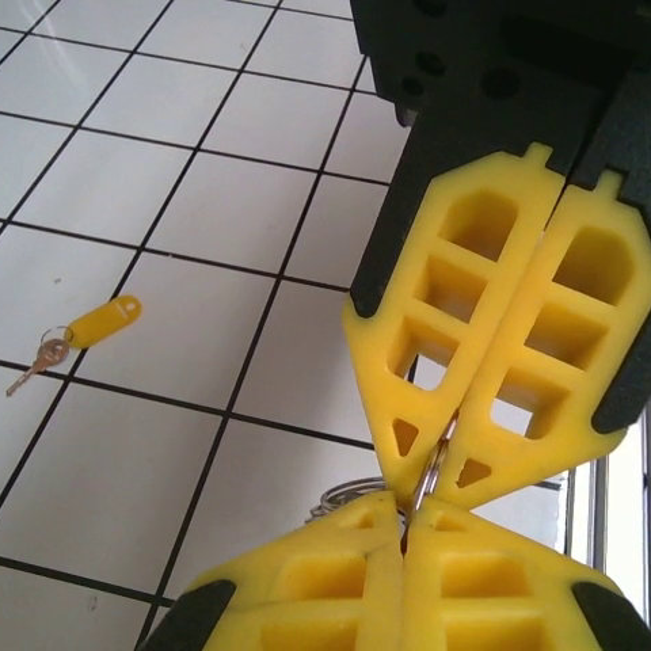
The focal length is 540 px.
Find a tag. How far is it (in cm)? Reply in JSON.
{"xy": [120, 312], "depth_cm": 34.0}
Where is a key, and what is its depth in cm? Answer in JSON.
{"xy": [54, 349], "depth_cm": 32.7}
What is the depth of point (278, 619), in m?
0.059
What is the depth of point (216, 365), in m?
0.327
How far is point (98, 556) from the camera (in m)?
0.272
